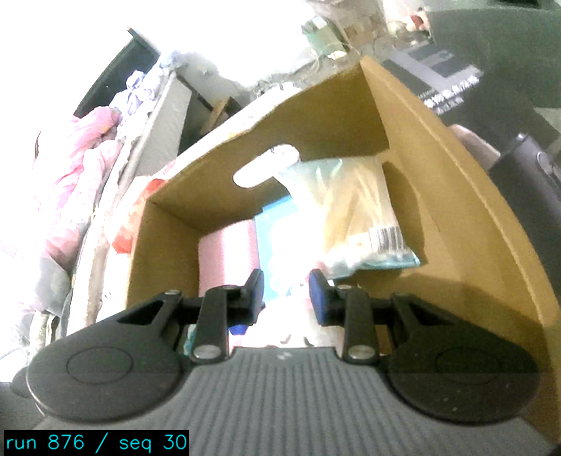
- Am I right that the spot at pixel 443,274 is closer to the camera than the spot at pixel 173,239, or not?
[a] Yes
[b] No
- a
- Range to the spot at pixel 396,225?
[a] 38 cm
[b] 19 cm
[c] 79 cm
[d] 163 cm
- b
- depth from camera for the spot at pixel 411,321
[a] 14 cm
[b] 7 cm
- b
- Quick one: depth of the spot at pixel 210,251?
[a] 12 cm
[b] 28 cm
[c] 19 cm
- b
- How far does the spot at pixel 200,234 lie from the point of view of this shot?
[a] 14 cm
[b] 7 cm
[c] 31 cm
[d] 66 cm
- c
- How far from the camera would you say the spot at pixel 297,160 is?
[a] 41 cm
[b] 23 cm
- b
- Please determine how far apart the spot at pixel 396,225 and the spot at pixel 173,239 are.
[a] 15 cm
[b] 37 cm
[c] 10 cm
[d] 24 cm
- d
